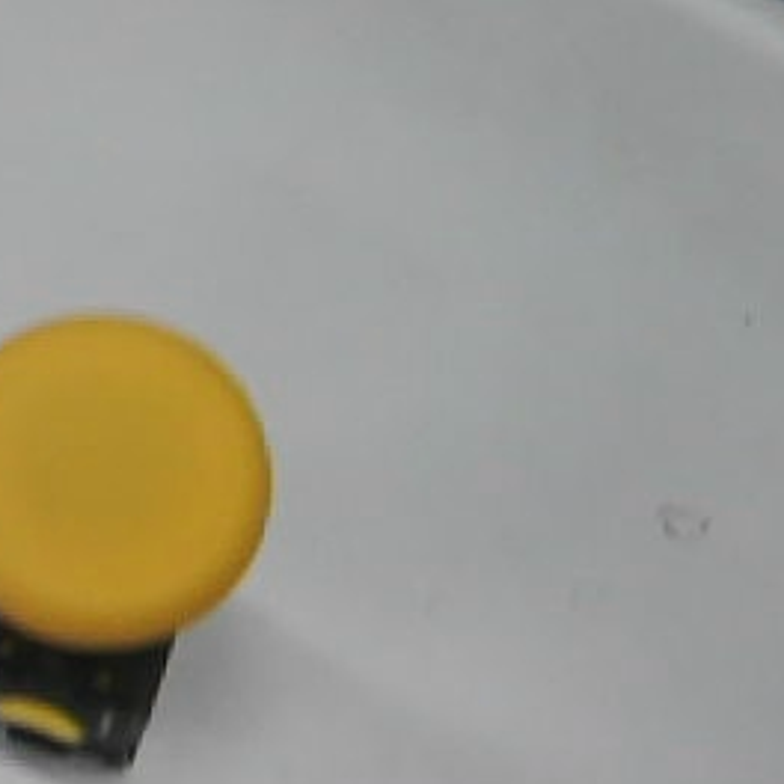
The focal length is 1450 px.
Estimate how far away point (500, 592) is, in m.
0.248
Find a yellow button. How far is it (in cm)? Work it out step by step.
Position in the image: (105, 473)
Endpoints: (102, 319), (102, 648)
Span in pixels = 648 − 319 = 329 px
Actual span ≈ 3.9 cm
Depth = focal length × actual span ÷ span in pixels = 1450 × 3.9 ÷ 329 = 17.2 cm
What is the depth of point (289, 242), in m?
0.263
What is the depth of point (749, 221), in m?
0.281
